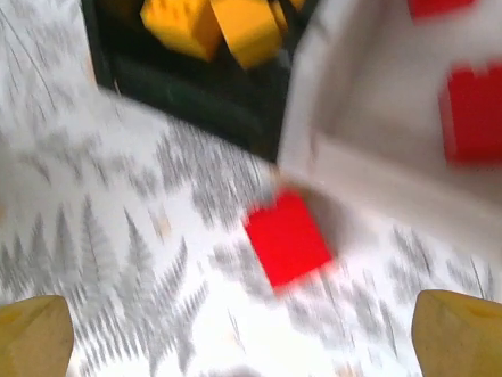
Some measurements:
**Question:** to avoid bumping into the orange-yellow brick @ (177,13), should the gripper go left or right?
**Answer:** right

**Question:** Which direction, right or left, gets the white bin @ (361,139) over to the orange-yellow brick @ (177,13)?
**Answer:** left

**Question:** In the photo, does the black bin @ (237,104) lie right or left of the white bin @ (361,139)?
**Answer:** left

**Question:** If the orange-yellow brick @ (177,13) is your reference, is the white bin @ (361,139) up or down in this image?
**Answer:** down

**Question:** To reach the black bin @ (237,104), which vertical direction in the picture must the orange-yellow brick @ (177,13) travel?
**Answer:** down

